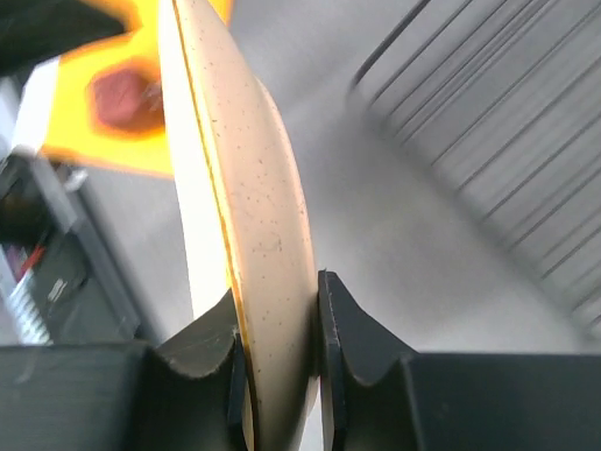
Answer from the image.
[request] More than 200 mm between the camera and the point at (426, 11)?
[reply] Yes
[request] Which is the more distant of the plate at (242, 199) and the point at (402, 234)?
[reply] The point at (402, 234)
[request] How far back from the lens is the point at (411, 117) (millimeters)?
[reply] 399 mm
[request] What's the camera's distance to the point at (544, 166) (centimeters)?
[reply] 36.0 cm
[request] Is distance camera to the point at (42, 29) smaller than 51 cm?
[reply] Yes
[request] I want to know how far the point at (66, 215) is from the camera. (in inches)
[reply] 20.7 in
